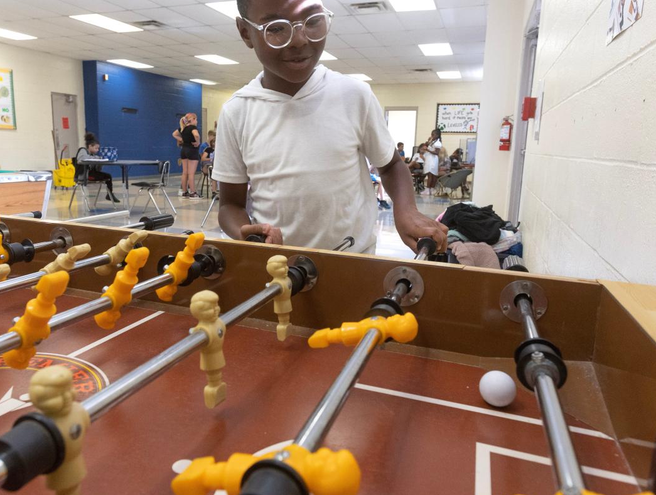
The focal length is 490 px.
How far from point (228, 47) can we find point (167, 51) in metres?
1.34

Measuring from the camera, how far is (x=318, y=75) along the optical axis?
148 centimetres

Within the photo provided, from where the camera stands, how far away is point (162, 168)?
7039 mm

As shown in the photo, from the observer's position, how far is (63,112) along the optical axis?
1041 centimetres

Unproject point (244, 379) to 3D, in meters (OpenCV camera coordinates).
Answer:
(-0.13, 0.20, 0.74)

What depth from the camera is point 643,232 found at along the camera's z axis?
0.96 metres

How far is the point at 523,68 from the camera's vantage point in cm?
450

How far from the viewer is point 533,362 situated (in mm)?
601

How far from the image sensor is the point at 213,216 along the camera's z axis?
21.6ft

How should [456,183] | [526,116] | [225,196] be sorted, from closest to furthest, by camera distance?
1. [225,196]
2. [526,116]
3. [456,183]

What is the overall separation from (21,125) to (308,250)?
1072cm

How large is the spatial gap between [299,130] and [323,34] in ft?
0.92

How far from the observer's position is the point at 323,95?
146cm

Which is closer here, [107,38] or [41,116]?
[107,38]

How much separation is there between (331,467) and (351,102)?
128cm

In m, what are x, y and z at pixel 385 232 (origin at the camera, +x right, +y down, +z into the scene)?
(0.70, -0.19, 5.93)

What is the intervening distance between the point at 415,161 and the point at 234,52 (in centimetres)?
466

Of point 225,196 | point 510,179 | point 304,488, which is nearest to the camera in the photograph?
point 304,488

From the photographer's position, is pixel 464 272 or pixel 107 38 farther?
pixel 107 38

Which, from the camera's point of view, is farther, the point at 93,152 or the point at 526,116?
the point at 93,152

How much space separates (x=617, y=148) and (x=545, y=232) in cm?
117

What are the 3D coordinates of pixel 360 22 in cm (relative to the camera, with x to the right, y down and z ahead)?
(44, -311, 677)

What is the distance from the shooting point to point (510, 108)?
194 inches
